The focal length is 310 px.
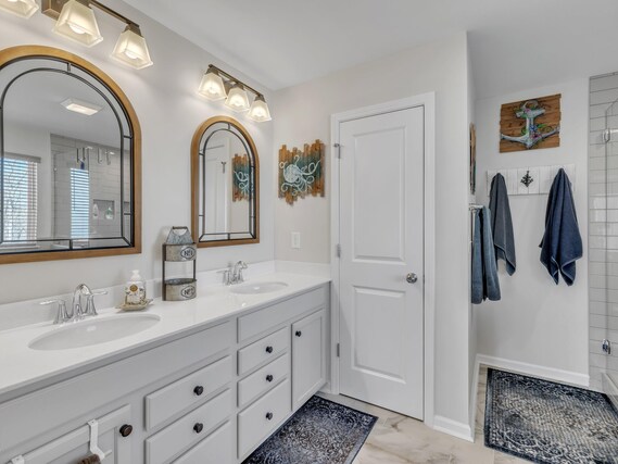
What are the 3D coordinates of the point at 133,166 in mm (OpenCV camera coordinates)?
(-923, -343, 1618)

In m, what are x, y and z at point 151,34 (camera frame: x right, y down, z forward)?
(-0.88, -1.11, 1.73)

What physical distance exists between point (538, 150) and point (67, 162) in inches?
127

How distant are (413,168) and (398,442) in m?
1.64

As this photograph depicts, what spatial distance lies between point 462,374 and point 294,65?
2.32 m

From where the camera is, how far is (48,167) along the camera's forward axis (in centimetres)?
133

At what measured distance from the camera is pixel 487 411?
81.1 inches

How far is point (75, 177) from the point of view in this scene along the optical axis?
1.41 meters

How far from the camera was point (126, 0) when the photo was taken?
158cm

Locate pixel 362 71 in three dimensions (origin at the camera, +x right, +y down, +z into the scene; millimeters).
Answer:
(381, -1147, 2182)

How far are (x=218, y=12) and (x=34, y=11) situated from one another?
822 millimetres

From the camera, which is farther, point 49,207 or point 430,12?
point 430,12

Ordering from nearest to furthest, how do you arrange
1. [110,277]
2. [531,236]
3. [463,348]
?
[110,277], [463,348], [531,236]

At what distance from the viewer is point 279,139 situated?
2545 mm

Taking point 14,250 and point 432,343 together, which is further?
point 432,343

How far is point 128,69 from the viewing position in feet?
5.28

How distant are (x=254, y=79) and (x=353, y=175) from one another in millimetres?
1107

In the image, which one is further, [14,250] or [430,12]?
[430,12]

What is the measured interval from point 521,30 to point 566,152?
1155 millimetres

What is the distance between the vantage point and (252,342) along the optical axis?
1.59 meters

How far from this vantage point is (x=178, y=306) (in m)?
1.57

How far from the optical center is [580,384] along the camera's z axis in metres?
2.38

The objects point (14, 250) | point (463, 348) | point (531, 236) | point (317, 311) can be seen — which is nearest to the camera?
point (14, 250)
